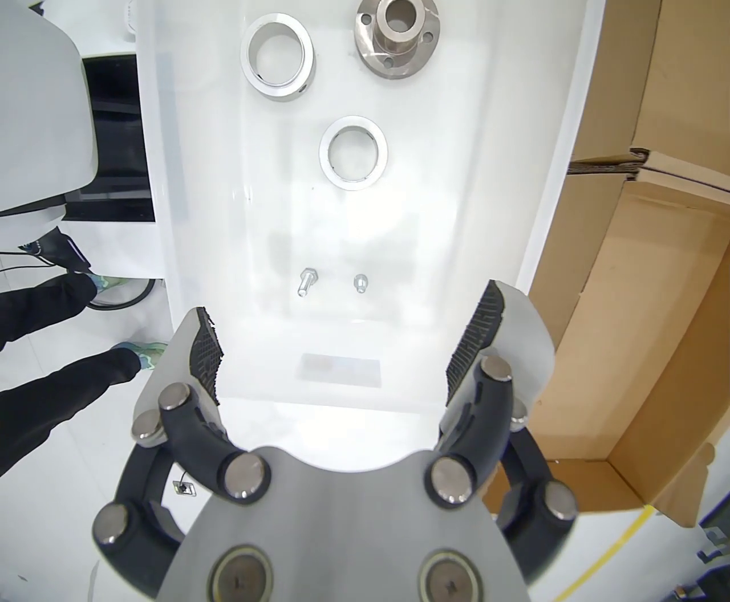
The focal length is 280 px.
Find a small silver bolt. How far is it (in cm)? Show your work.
Position in the image: (308, 276)
Opposite edges: (297, 292), (314, 269)
Span in the image = √((314 - 297)² + (292 - 269)²) = 29 px
Physical span ≈ 2.4 cm
Depth = focal length × physical span / span in the image = 280 × 2.4 / 29 = 23.2 cm
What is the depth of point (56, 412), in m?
0.685
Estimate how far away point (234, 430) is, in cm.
32.1
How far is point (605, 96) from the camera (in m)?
0.156
